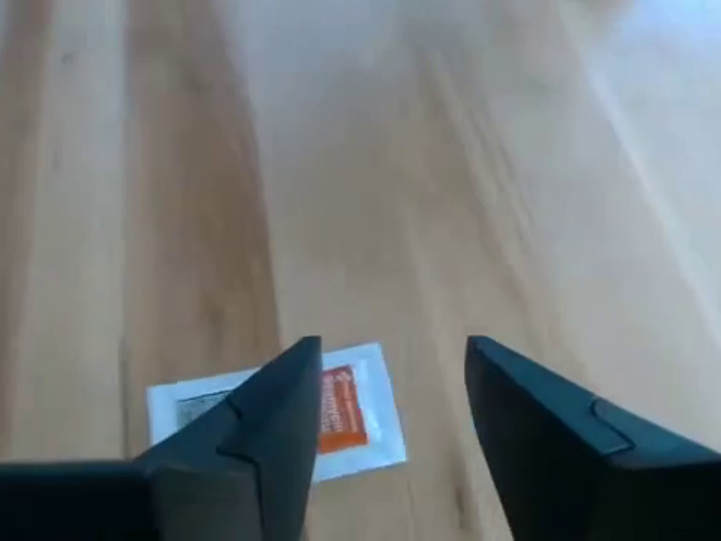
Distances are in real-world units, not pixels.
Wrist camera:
Going straight from point (x=517, y=230) to point (x=597, y=502) covers 11.4 cm.
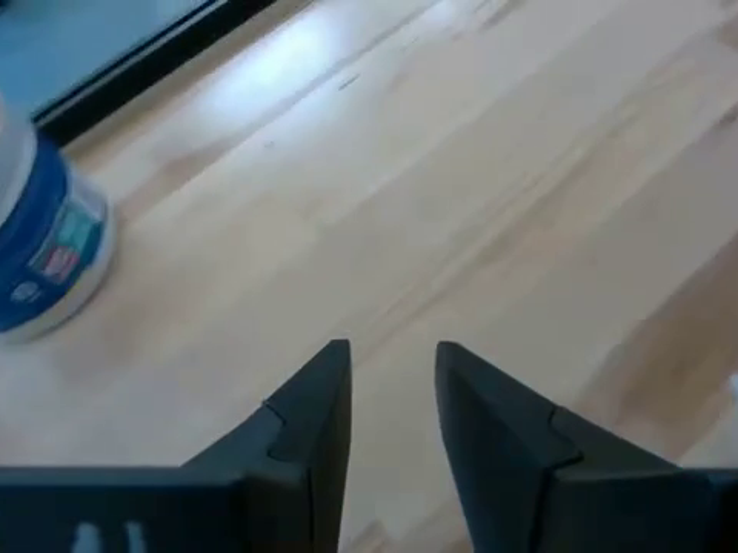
Going straight from point (x=462, y=304) to point (x=480, y=123) covers 11.0 cm.
